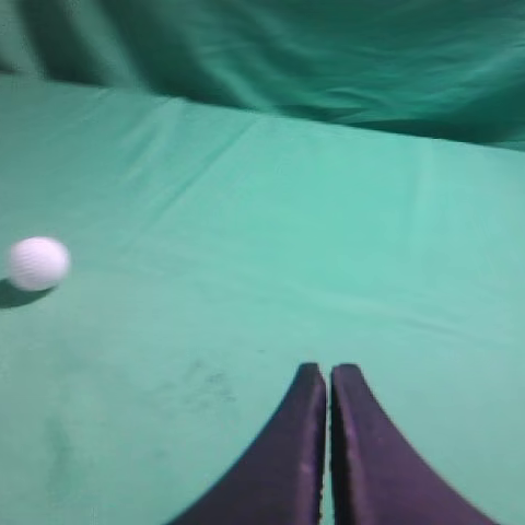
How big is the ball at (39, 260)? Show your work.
Actual size ≈ 3.9 cm
Edge pixels: (39, 237), (39, 290)
Size in the image = 290 − 237 = 53 px
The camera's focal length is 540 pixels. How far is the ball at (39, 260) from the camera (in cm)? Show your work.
Depth = focal length × actual size / size in the image = 540 × 3.9 / 53 = 39.7 cm
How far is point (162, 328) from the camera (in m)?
0.390
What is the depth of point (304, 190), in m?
0.566
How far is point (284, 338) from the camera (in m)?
0.386
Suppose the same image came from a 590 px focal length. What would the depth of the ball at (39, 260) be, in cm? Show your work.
Depth = focal length × actual size / size in the image = 590 × 3.9 / 53 = 43.4 cm
